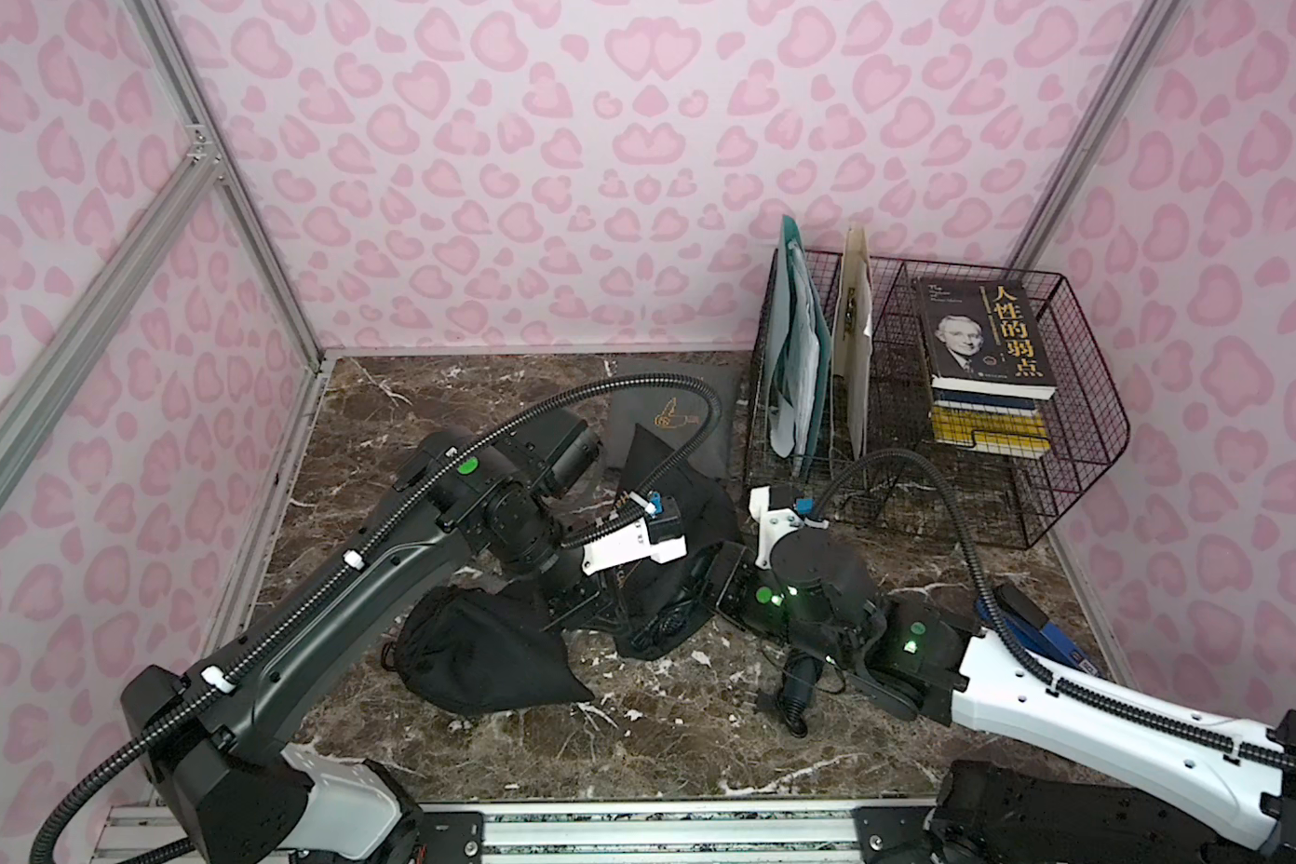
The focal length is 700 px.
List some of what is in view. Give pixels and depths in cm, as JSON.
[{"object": "dark green hair dryer", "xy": [789, 700], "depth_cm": 83.2}, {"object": "yellow striped book", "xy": [1016, 422], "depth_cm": 95.3}, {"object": "black wire file rack", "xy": [929, 373], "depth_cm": 89.4}, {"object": "black portrait book", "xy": [982, 333], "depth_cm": 94.0}, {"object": "green file folder", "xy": [801, 400], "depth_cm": 91.9}]
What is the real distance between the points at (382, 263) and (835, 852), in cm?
101.9
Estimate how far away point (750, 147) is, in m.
0.993
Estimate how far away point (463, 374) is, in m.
1.209
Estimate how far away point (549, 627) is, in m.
0.572
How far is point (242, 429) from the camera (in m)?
1.075
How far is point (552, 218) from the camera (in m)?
1.077
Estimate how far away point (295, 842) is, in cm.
52.5
